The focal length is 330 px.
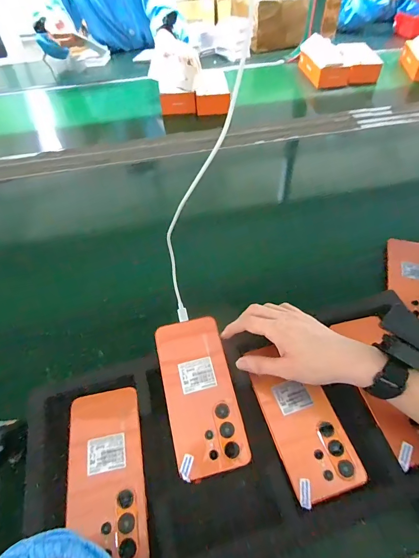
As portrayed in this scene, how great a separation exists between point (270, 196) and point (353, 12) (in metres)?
0.775

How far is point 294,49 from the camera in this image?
3.777ft

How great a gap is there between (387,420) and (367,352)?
3.44 inches

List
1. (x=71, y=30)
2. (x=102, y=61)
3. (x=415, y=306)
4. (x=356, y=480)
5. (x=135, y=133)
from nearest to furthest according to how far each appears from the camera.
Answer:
1. (x=356, y=480)
2. (x=415, y=306)
3. (x=71, y=30)
4. (x=102, y=61)
5. (x=135, y=133)

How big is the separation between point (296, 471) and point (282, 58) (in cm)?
130.6

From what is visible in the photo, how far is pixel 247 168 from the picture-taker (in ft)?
5.270

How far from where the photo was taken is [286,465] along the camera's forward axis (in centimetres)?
34.6

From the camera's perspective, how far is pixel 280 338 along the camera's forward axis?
1.200 ft

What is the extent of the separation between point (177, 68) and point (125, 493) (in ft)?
3.243

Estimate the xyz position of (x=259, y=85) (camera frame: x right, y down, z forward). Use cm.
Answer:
(19.3, -74.5, 127.3)

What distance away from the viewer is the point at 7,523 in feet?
1.184

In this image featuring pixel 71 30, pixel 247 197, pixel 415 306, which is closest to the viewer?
pixel 415 306

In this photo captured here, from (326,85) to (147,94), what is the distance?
0.712 meters

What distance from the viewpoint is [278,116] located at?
1.286m

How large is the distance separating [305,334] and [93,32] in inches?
57.81

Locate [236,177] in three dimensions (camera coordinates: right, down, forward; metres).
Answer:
(0.133, -0.503, 1.647)

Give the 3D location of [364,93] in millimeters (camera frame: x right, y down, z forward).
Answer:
(523, -628, 1116)

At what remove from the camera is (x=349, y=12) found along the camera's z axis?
52.14 inches

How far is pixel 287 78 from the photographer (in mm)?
1198

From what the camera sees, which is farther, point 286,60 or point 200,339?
point 286,60

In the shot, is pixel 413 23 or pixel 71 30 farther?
pixel 413 23

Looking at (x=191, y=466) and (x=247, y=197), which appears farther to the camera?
(x=247, y=197)

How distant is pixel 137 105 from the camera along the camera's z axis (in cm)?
138.4
